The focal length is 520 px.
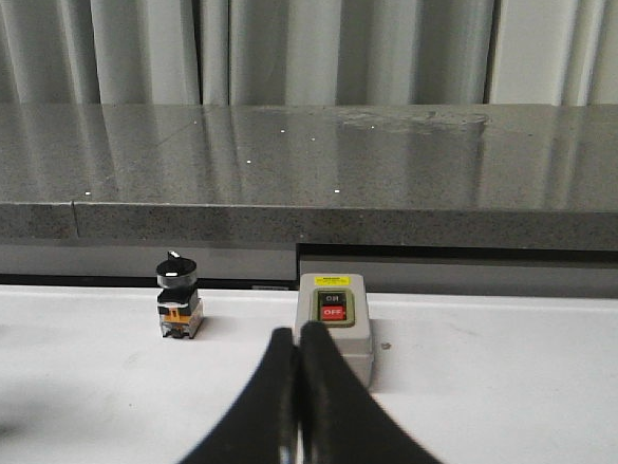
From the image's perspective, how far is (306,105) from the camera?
1.12 meters

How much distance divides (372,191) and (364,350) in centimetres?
20.8

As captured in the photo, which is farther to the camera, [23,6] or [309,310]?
[23,6]

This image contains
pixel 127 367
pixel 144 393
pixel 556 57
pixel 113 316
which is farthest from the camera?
pixel 556 57

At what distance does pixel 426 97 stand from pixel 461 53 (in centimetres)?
10.9

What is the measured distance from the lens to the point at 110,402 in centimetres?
39.1

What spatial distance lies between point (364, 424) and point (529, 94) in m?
1.10

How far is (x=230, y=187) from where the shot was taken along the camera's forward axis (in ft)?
1.84

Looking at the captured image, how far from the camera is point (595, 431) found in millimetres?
366

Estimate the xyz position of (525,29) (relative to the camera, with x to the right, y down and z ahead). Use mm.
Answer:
(410, -384, 999)

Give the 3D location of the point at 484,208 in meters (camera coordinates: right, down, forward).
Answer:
(0.165, -0.022, 0.496)

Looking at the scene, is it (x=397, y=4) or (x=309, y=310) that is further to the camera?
(x=397, y=4)

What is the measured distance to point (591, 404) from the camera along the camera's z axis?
392 millimetres

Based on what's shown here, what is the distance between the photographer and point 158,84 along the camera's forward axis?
1.09m

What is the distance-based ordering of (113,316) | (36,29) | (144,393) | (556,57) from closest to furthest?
(144,393), (113,316), (556,57), (36,29)

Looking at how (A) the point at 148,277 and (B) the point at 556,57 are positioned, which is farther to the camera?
(B) the point at 556,57

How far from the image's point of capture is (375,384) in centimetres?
41.1

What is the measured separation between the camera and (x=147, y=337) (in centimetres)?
46.6

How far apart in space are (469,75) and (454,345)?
0.75 m

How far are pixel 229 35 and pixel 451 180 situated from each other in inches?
25.71

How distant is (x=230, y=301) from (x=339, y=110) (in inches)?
23.16

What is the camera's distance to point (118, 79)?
1.10 m

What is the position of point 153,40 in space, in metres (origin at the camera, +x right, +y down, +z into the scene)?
(-0.317, -0.390, 1.052)
